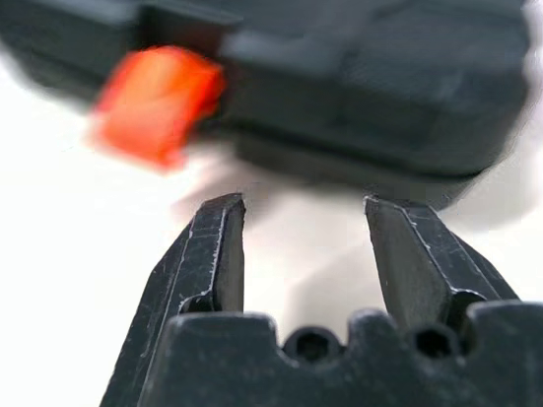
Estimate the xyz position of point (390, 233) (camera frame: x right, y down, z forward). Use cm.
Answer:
(2.8, 0.7, 9.0)

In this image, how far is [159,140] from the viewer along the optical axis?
0.119 metres

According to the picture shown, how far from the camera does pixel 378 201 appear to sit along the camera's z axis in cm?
10.8

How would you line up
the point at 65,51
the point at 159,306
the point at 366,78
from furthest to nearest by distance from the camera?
the point at 65,51 > the point at 366,78 > the point at 159,306

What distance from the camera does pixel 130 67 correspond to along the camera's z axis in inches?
5.10

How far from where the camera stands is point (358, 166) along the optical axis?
0.473ft

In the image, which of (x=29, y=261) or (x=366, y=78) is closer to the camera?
(x=366, y=78)

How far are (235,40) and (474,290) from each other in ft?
0.328

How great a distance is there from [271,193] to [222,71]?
2.56 inches

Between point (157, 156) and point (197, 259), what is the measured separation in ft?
0.202

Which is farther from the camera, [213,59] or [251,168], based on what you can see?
[251,168]

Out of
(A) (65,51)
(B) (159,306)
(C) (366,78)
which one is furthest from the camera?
(A) (65,51)

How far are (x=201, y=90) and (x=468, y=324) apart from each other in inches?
4.04

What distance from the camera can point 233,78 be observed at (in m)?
0.128

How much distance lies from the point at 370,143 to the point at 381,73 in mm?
24

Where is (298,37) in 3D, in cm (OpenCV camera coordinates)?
(0.9, -5.4, 12.5)

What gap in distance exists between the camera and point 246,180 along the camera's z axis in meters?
0.182

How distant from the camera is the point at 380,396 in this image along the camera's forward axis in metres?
0.050

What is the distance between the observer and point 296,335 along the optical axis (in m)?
0.061

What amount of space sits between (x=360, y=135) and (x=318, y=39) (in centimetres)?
3.4

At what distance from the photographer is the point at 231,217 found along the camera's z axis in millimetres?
88

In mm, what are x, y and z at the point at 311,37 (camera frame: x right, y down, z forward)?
(13, -54, 126)

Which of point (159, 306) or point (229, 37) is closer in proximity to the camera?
point (159, 306)
